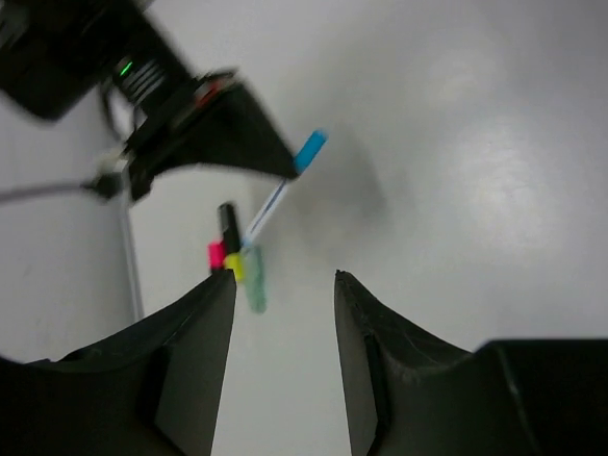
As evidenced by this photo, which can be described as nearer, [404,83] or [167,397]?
[167,397]

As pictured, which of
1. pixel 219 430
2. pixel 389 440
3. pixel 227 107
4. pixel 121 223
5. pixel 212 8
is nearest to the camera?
pixel 389 440

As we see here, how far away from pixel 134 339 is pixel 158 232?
1.958ft

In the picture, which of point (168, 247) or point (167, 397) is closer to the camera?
point (167, 397)

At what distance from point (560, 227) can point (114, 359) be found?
0.356 meters

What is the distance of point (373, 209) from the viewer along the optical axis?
430 mm

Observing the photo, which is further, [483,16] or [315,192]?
[315,192]

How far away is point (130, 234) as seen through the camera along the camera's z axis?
70.9 centimetres

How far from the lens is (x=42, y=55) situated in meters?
0.277

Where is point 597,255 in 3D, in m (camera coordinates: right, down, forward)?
(0.227, 0.021, 0.315)

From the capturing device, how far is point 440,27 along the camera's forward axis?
0.400 m

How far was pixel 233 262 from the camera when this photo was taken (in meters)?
0.524

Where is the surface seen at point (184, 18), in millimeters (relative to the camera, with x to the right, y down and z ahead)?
(-190, -335, 647)

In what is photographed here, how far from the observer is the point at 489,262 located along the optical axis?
0.360m

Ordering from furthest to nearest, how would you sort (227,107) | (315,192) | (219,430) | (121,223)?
(121,223)
(219,430)
(315,192)
(227,107)

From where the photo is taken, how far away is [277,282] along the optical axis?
1.635 ft

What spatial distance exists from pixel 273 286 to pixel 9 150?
1.623 feet

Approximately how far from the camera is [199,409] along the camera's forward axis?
0.337 ft

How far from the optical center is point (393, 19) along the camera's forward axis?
1.416 ft

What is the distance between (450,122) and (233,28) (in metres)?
0.354

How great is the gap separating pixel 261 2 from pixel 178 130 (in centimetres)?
34.5

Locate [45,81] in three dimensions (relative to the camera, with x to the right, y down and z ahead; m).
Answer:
(-0.187, -0.106, 0.291)

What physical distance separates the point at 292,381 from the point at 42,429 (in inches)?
17.98
